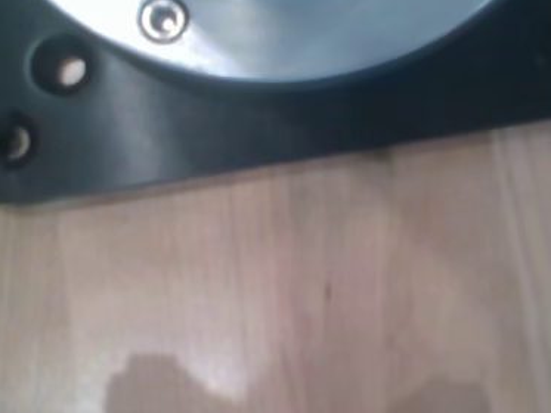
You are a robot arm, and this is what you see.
**Question:** Estimate depth: the black square base plate at 340,126.
**Answer:** 16.3 cm

**Question:** distance camera pixel 352,351
**Answer:** 16.9 cm

**Question:** What's the range from the camera to pixel 399,227?
**Answer:** 17.0 cm

**Question:** Pixel 46,151 — depth?
**Answer:** 17.4 cm

**Question:** What distance is pixel 151,121 from the camera at?
**Answer:** 17.3 cm

**Question:** What is the true 3D distance from the black square base plate at 340,126 to pixel 399,227?
**Answer:** 2.3 cm

